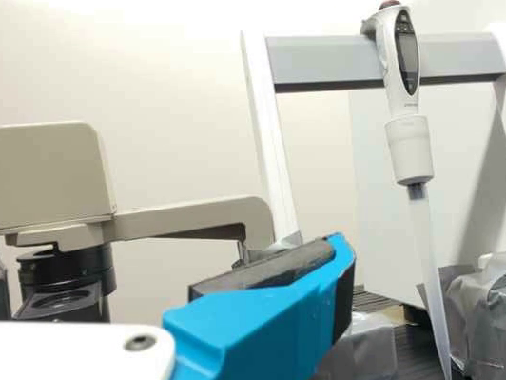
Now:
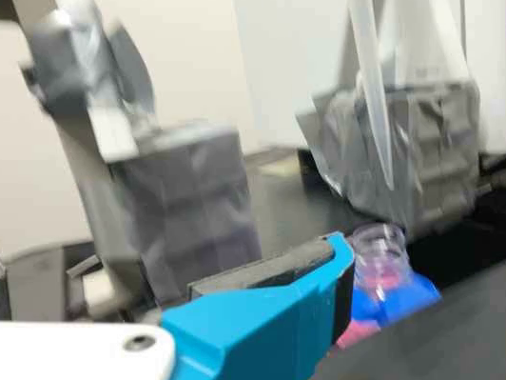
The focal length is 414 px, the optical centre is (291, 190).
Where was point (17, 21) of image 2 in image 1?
[242, 240]
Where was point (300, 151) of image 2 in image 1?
[406, 306]
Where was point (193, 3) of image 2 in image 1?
[304, 148]
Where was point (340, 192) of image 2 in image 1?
[463, 369]
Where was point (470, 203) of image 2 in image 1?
out of view
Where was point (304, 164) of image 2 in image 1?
[412, 320]
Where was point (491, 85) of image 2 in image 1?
out of view
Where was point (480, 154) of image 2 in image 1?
out of view
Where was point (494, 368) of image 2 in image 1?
out of view
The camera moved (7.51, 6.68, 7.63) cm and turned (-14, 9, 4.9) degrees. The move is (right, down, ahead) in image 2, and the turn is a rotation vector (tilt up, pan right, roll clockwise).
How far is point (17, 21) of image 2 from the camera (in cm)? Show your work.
Same point in image 1: (242, 240)
Lens distortion: small
Corrected for the turn = (242, 240) rotated by (14, -9, -4.9) degrees = (174, 145)
Parallax in x = 174 - 17 = 157 px
Pixels from centre = 174 - 291 = -117 px
Depth = (focal length * move right - pixels from centre * move ahead) / parallax = (414 * 7.51 - (-117) * 7.63) / 157 = (3109.14 - (-892.71)) / 157 = 4001.85 / 157 = 25.5 cm
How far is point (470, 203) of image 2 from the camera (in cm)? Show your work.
Same point in image 1: out of view, so can't triangulate
Estimated depth: about 41.4 cm
